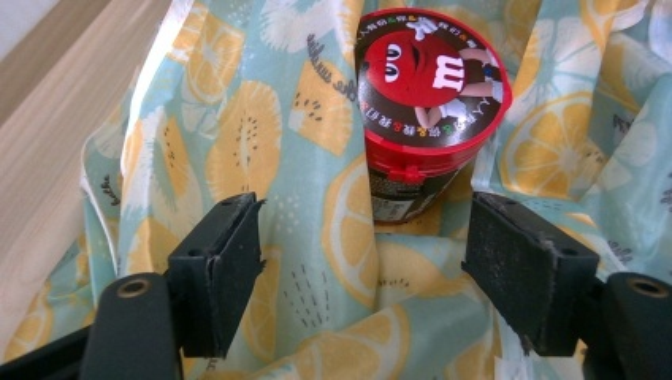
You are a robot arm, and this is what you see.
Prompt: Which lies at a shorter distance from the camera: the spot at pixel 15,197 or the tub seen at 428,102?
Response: the tub seen at 428,102

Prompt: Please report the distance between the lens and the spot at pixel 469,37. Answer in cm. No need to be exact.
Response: 12 cm

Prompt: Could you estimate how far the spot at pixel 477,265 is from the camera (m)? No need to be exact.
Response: 0.09 m

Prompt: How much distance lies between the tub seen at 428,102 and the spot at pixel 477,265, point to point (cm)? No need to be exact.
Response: 5 cm

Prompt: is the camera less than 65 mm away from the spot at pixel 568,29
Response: nope

